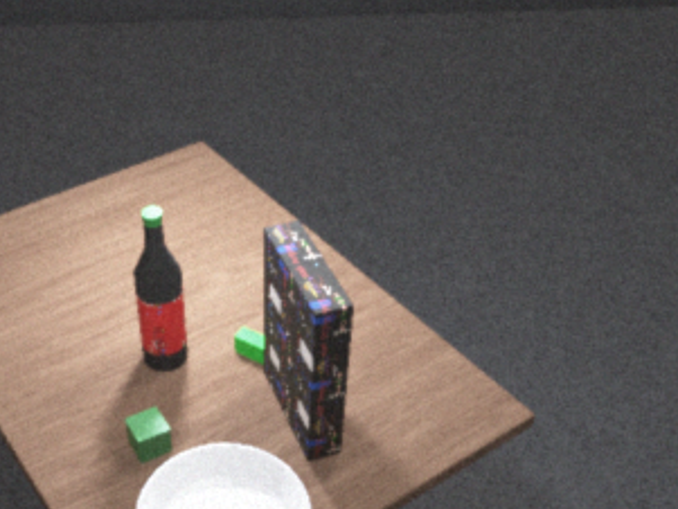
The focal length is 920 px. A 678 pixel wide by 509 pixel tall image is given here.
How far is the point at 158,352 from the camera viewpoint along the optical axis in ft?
4.84

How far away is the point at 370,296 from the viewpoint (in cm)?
168.2

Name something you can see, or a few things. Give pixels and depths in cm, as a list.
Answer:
- block (149, 435): 133.1 cm
- box (305, 338): 125.3 cm
- bottle (161, 298): 140.2 cm

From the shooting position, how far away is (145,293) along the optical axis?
4.589 ft

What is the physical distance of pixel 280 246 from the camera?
129.3 centimetres

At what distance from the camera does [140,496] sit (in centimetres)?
125.4

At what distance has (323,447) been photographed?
1368 millimetres

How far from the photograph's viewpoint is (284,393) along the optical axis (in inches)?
55.69

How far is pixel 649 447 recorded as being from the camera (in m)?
2.44

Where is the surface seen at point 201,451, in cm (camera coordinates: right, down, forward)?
(-20.2, 29.0, 132.8)
